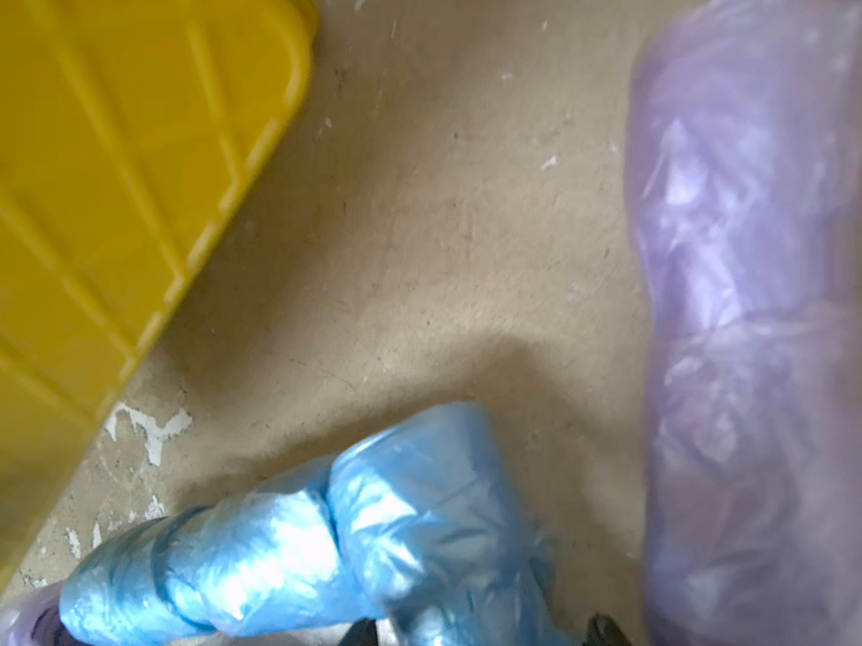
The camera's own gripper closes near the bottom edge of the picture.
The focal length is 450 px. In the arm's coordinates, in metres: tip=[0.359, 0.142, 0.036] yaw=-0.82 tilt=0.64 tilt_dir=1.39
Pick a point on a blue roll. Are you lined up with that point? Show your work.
Blue roll: at (465, 545)
Where the gripper would land if lowered straight down: (481, 644)
Offset right in the image ≈ -0.001 m
Offset up in the image ≈ 0.021 m
Image right, in the arm's axes = (cos(yaw), sin(yaw)) = (cos(-0.82), sin(-0.82)) = (0.682, -0.731)
Image up, in the arm's axes = (-sin(yaw), cos(yaw)) = (0.731, 0.682)
Move = offset right × image right + offset up × image up = -0.001 × (0.682, -0.731) + 0.021 × (0.731, 0.682) = (0.015, 0.015) m
Target = tip + move = (0.359, 0.142) + (0.015, 0.015) = (0.374, 0.157) m
Distance to move = √(0.015² + 0.015²) = 0.021 m
Lined up (within 0.02 m)? 0.021 ≥ 0.02, so no
